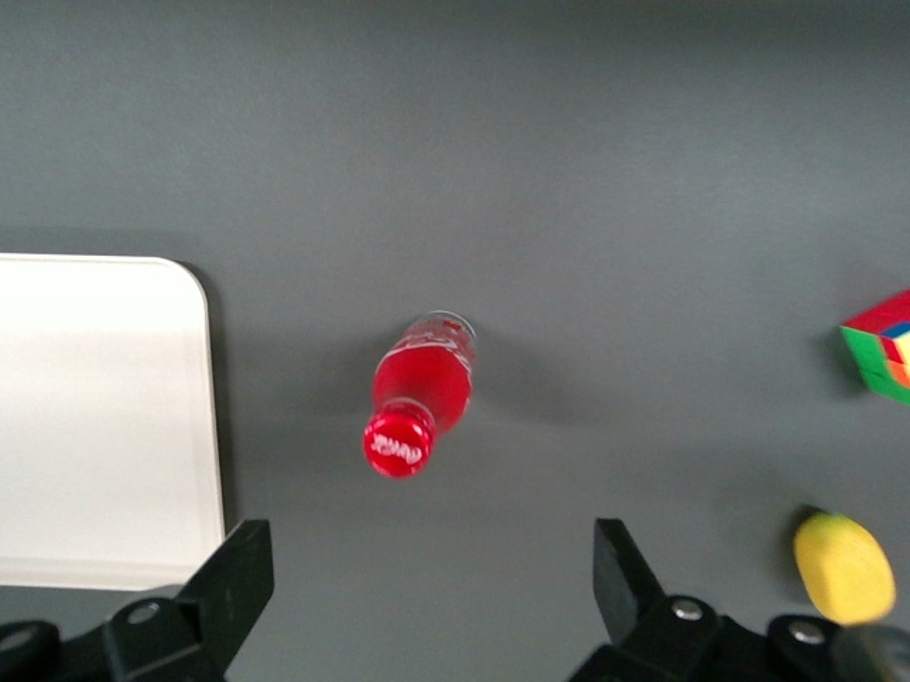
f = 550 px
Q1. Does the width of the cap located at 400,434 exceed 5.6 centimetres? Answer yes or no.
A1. no

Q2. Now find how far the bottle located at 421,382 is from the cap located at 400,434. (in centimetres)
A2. 3.9 centimetres

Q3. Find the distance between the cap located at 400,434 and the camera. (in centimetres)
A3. 22.8 centimetres

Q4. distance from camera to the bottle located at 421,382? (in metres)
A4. 0.262 metres

